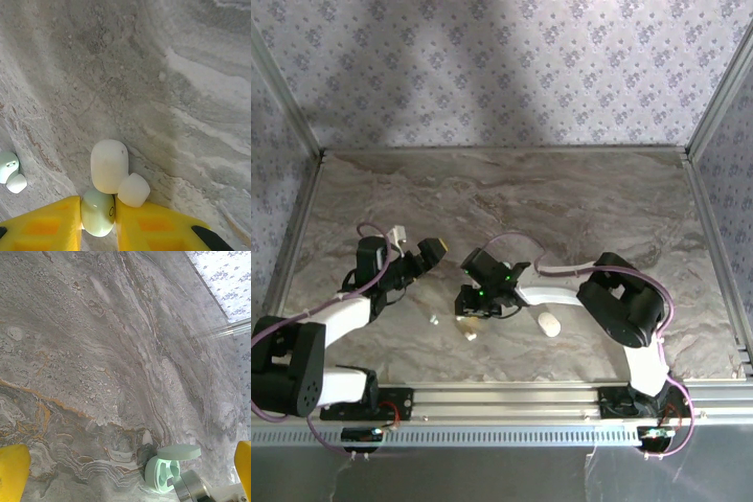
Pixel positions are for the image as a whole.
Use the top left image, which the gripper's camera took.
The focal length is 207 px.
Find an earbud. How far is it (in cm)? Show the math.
Position in the image: (97, 213)
Endpoints: (97, 190), (97, 236)
Size in the image = 236 - 190 = 46 px
Physical size ≈ 2.0 cm
Distance from the camera = focal length · physical size / size in the image = 207 · 2.0 / 46 = 9.0 cm
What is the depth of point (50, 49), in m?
0.091
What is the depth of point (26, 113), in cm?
11.5
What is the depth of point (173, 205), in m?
0.078
